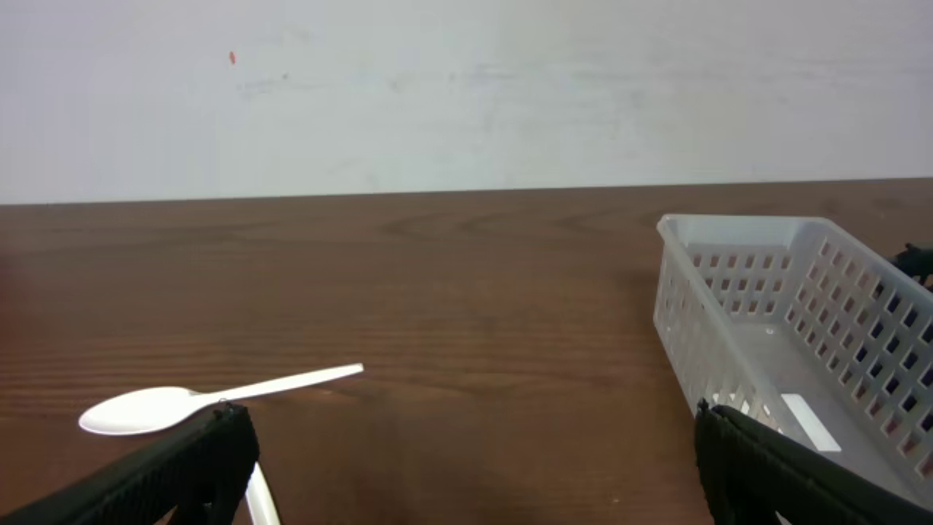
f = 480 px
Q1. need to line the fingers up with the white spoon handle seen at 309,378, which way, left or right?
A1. Left for the white spoon handle seen at 309,378.

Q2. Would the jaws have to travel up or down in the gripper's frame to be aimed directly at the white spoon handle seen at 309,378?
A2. It's down.

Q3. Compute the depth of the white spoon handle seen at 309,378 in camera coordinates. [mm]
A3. Close to 331 millimetres.

